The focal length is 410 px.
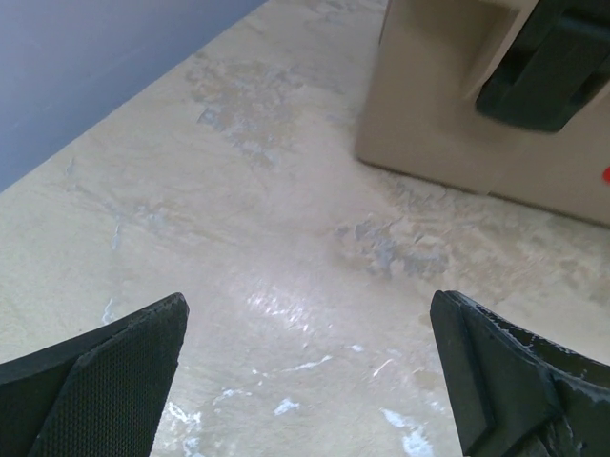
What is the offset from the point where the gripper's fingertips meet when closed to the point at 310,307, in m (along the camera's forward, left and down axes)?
(0.099, 0.001, 0.022)

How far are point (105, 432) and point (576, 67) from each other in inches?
8.66

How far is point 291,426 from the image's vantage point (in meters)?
0.212

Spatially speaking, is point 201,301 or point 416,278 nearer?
point 201,301

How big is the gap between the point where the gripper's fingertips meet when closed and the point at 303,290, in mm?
105

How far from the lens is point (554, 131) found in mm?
207

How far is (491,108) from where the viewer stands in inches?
8.05

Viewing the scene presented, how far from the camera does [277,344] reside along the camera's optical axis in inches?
9.19

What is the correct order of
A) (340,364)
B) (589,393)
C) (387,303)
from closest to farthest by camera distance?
(589,393), (340,364), (387,303)

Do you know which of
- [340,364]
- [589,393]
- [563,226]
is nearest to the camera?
[589,393]

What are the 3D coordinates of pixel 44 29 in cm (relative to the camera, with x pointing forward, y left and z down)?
(25.5, 15.4, -11.8)

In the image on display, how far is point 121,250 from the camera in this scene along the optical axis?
0.253 meters

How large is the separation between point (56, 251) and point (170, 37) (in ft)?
0.636

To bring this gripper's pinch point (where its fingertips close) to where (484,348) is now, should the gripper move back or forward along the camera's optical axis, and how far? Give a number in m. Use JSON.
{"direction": "back", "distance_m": 0.050}

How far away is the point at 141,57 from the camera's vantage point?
324mm

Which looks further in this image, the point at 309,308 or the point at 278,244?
the point at 278,244

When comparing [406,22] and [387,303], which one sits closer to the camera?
[406,22]

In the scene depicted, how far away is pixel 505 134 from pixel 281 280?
16.6cm

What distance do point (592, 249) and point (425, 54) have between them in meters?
0.208

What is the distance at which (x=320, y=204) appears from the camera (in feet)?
0.945

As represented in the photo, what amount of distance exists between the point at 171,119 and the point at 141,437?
24.9 cm

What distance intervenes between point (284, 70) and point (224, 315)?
8.82 inches

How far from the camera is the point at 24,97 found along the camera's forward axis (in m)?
0.266

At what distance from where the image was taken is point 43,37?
256 mm

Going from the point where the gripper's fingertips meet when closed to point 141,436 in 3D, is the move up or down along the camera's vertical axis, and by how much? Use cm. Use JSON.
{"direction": "down", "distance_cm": 3.1}

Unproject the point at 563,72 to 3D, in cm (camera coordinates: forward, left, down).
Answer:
(17.8, -11.9, -7.2)

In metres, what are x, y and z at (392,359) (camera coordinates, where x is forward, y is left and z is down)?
(0.235, -0.051, 0.077)
